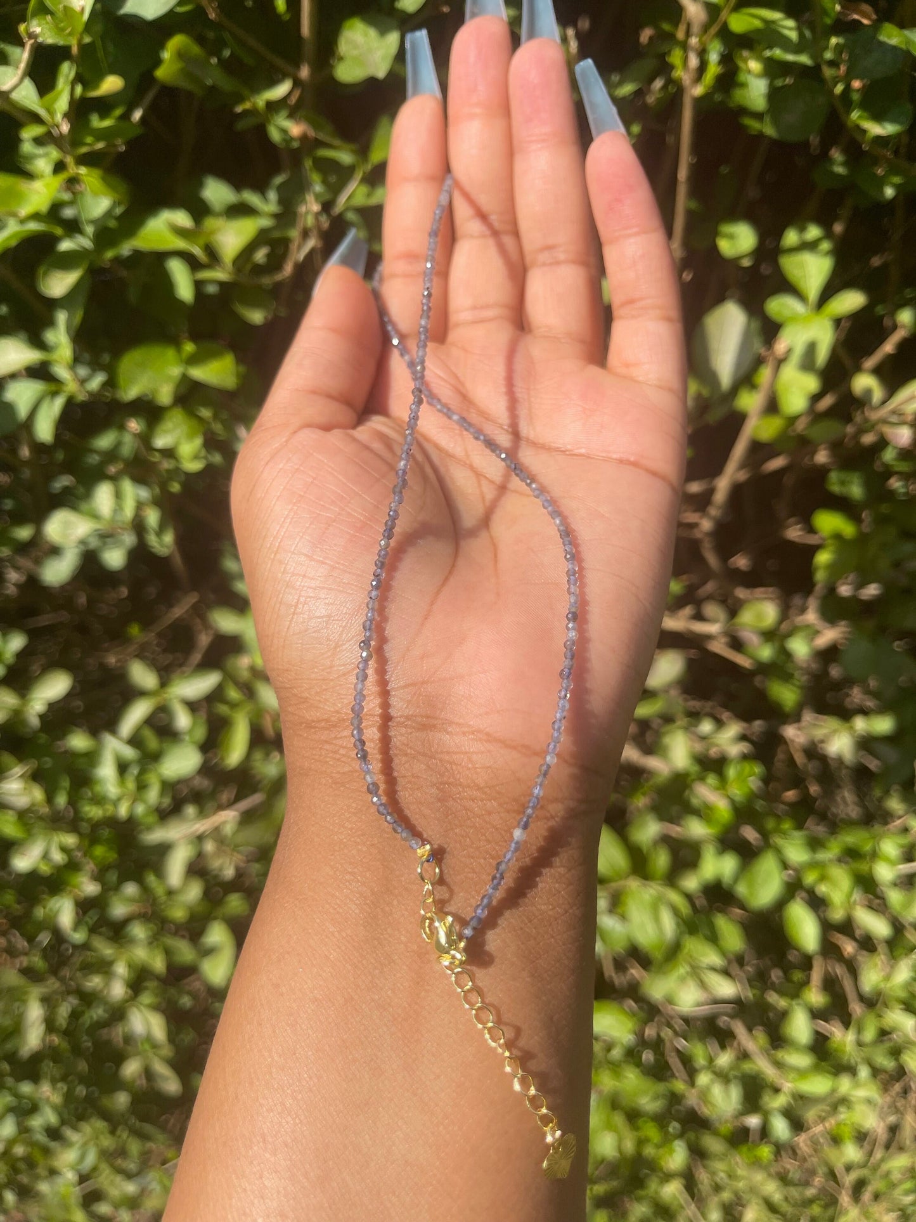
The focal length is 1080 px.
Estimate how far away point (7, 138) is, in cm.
20.9
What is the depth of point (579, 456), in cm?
24.1
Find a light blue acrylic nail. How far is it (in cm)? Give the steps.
Position in the image: (596, 100)
Endpoints: (582, 60), (608, 131)
Size in pixels = √((608 - 582)² + (131 - 60)²) = 76 px
Physical size ≈ 1.6 cm
Distance = focal length · physical size / size in pixels = 1080 · 1.6 / 76 = 22.7 cm
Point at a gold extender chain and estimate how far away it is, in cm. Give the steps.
Position in the image: (485, 1016)
Endpoints: (416, 850), (566, 1177)
Size in pixels = √((566 - 416)² + (1177 - 850)²) = 360 px
Physical size ≈ 6.8 cm
Distance = focal length · physical size / size in pixels = 1080 · 6.8 / 360 = 20.4 cm
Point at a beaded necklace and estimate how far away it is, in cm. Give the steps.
Position in the image: (416, 842)
Endpoints: (446, 182), (549, 1172)
Size in pixels = √((549 - 446)² + (1172 - 182)²) = 995 px
Physical size ≈ 19.0 cm
Distance = focal length · physical size / size in pixels = 1080 · 19.0 / 995 = 20.6 cm
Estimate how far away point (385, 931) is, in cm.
20.9
